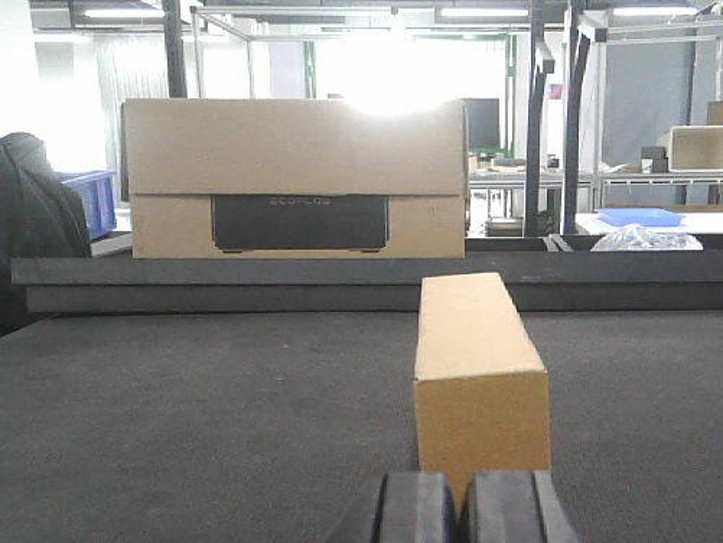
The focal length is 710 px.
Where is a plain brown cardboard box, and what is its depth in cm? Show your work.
Location: (479, 371)
Endpoints: (414, 394), (548, 385)
Apparent span = sqrt((548 - 414)^2 + (394 - 385)^2) = 134 px
Physical span ≈ 5.7 cm
Depth = focal length * physical span / apparent span = 710 * 5.7 / 134 = 30.2 cm
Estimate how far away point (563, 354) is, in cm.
81.6
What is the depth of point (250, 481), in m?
0.530
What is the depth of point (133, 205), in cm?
103.9
